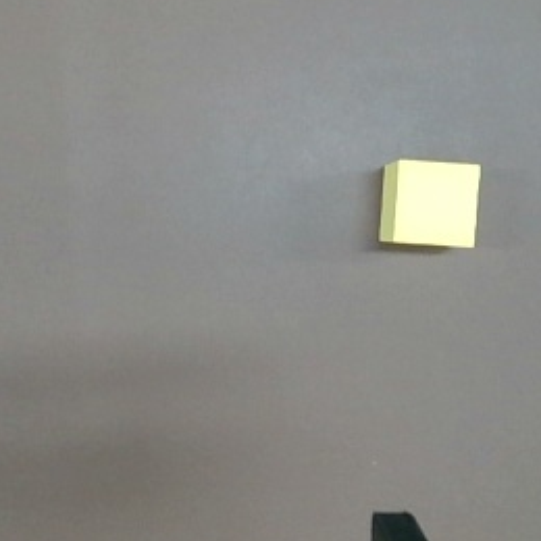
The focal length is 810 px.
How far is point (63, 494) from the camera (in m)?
0.679
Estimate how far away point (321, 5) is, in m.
0.661
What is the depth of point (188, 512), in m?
0.673
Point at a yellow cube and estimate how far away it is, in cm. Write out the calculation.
Position in the image: (429, 196)
Opposite edges: (383, 200), (477, 206)
Size in the image = √((477 - 383)² + (206 - 200)²) = 94 px
True size ≈ 6.8 cm
Depth = focal length × true size / size in the image = 810 × 6.8 / 94 = 58.6 cm
